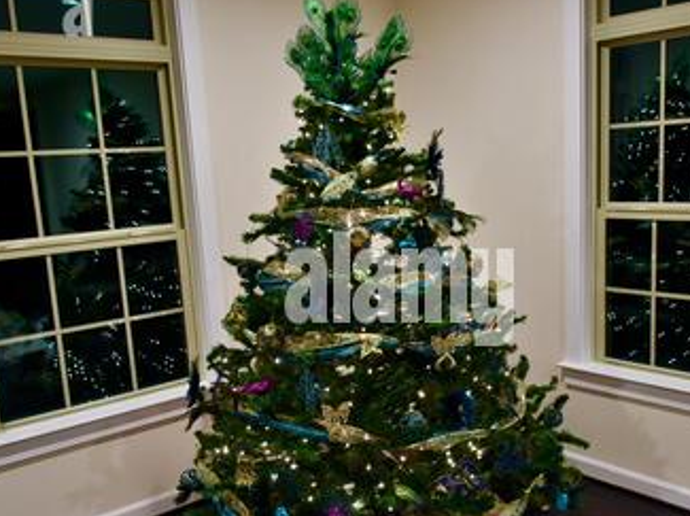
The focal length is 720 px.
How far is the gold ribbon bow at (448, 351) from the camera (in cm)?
233.3
